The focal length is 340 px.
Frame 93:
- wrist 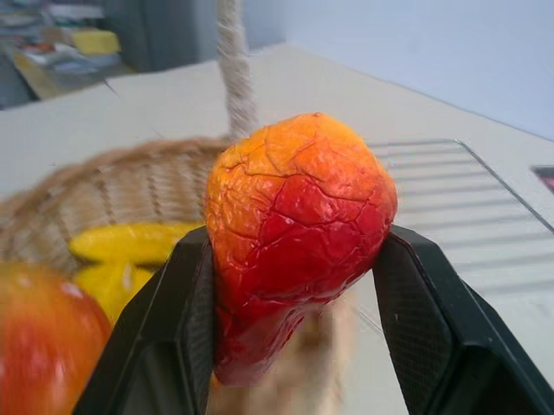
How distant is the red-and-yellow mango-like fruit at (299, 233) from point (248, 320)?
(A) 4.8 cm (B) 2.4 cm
B
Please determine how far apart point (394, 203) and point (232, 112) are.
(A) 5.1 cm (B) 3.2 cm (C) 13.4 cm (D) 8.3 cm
C
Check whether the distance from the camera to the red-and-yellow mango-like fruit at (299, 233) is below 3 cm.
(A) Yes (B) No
B
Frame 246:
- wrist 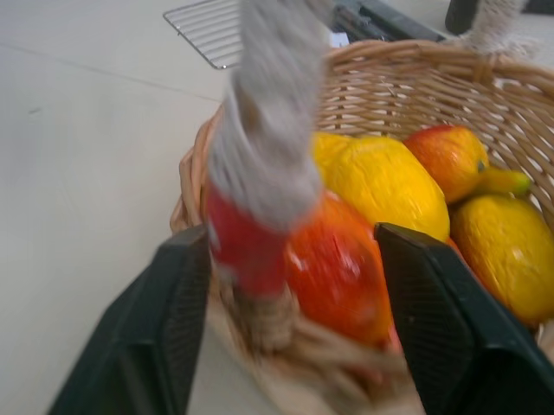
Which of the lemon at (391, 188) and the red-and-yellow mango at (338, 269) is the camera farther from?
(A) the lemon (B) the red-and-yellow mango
A
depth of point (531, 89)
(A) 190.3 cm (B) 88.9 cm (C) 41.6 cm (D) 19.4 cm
D
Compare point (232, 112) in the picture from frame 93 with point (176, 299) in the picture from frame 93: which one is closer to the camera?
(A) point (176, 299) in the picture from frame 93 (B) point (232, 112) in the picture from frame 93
A
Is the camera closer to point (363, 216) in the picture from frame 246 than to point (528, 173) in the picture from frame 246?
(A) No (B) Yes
B
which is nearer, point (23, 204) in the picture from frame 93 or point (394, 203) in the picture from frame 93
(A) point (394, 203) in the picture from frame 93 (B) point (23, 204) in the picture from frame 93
A
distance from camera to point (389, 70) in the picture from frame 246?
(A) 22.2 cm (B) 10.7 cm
A
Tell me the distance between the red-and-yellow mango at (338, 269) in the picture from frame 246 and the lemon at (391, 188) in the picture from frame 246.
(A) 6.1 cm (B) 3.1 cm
A
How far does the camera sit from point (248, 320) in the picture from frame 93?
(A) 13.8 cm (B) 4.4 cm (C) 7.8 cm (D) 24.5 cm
C
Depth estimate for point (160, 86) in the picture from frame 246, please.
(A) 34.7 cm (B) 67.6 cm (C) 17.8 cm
A
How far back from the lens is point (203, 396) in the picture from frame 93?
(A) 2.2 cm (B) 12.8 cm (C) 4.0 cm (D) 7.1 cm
D
